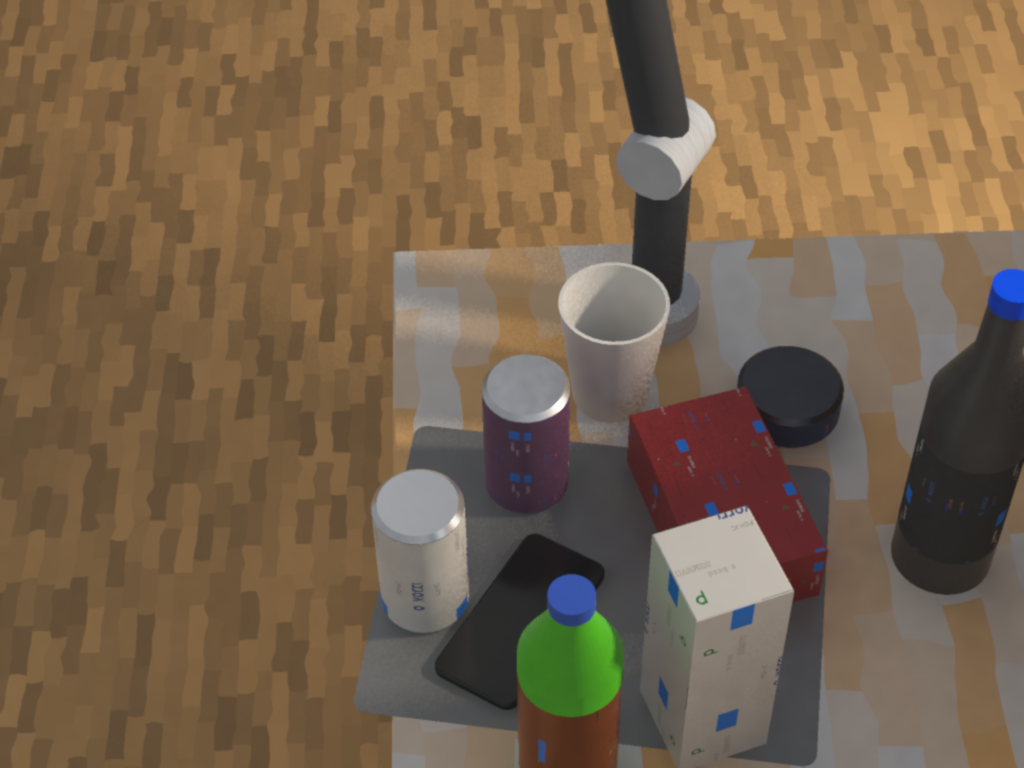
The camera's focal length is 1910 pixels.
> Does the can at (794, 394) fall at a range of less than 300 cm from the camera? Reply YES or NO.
YES
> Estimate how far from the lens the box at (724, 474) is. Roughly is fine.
Roughly 144 cm
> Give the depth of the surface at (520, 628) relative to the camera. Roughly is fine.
Roughly 141 cm
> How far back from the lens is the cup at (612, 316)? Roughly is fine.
Roughly 155 cm
